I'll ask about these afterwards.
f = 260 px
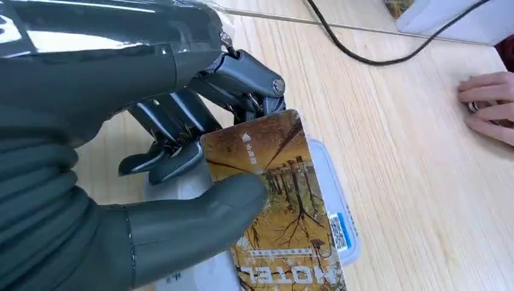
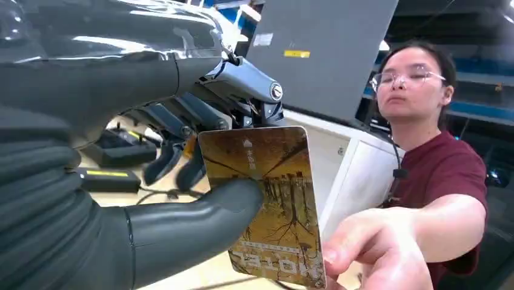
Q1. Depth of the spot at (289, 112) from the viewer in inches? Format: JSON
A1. {"result_in": 17.9}

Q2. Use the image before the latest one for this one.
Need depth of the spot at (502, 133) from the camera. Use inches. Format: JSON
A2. {"result_in": 12.2}

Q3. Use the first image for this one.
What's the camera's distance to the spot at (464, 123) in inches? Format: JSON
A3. {"result_in": 13.2}

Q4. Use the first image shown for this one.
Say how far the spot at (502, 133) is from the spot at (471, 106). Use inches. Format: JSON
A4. {"result_in": 2.0}

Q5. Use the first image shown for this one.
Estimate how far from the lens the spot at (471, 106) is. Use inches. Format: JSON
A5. {"result_in": 13.6}

